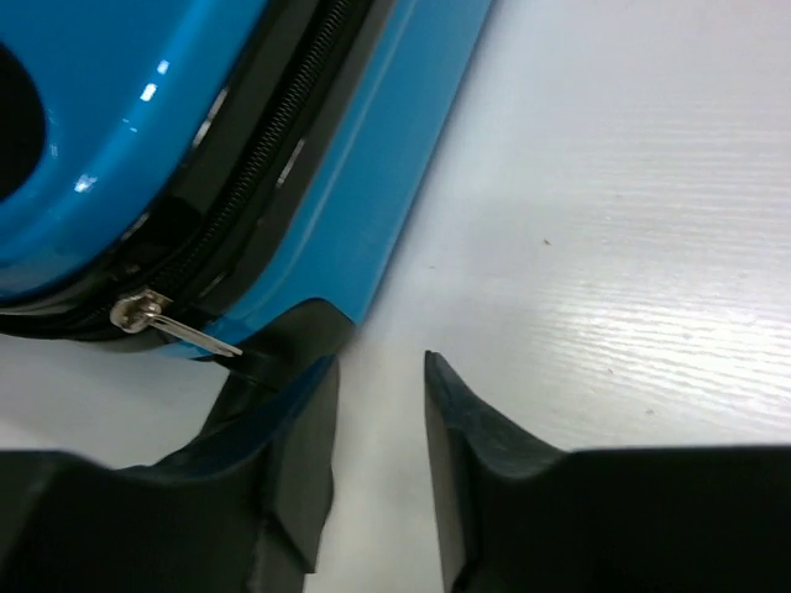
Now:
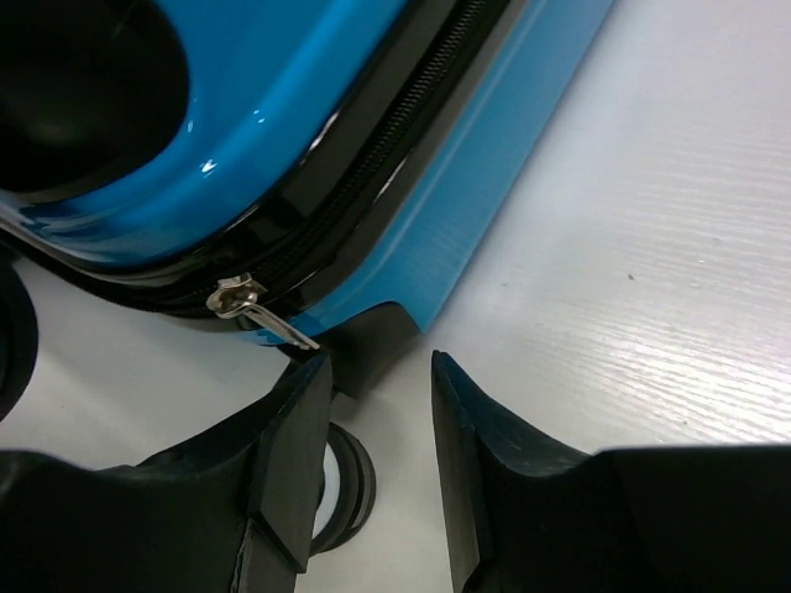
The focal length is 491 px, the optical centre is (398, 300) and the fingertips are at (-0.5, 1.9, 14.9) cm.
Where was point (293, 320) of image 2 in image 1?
[213, 326]
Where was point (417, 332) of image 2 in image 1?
[350, 325]
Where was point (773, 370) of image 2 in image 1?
[680, 309]
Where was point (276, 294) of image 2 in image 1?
[184, 303]
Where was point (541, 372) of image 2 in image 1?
[476, 345]
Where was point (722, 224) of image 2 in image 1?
[621, 181]
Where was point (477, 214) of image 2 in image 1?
[393, 199]
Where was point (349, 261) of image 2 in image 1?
[259, 256]
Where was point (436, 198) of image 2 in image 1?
[346, 183]
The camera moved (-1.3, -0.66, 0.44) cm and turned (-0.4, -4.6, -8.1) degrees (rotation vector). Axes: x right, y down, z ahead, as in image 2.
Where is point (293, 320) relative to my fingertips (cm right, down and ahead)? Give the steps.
Same point in image 1: (213, 326)
Lens distortion: small
With the camera's turn undone = (213, 326) rotated by (0.4, 4.6, 8.1) degrees = (255, 299)
Shift in x = 255 - 293 = -38 px
Pixels from centre = 255 - 398 = -143 px
Depth = (focal length * move right - pixels from centre * move ahead) / shift = (491 * (-1.3) - (-143) * 0.44) / (-38) = (-638.3 - (-62.92)) / (-38) = -575.38 / (-38) = 15.1 cm
Right of the camera = (x - centre x) * depth / focal length = (293 - 398) * 15.1 / 491 = -3.2 cm
Down from the camera = (y - centre y) * depth / focal length = (320 - 300) * 15.1 / 491 = 0.6 cm
Offset = (right, down, depth) - fingertips = (-3.2, 0.6, 15.1) - (-0.5, 1.9, 14.9) = (-2.7, -1.3, 0.2) cm
Between the fingers? maybe
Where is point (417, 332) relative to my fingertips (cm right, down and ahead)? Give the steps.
Same point in image 1: (350, 325)
Lens distortion: small
With the camera's turn undone = (350, 325) rotated by (0.4, 4.6, 8.1) degrees = (387, 317)
Shift in x = 387 - 417 = -30 px
Pixels from centre = 387 - 398 = -11 px
Depth = (focal length * move right - pixels from centre * move ahead) / shift = (491 * (-1.3) - (-11) * 0.44) / (-30) = (-638.3 - (-4.84)) / (-30) = -633.46 / (-30) = 21.1 cm
Right of the camera = (x - centre x) * depth / focal length = (417 - 398) * 21.1 / 491 = 0.8 cm
Down from the camera = (y - centre y) * depth / focal length = (332 - 300) * 21.1 / 491 = 1.4 cm
Offset = (right, down, depth) - fingertips = (0.8, 1.4, 21.1) - (-0.5, 1.9, 14.9) = (1.3, -0.5, 6.2) cm
Between the fingers? no
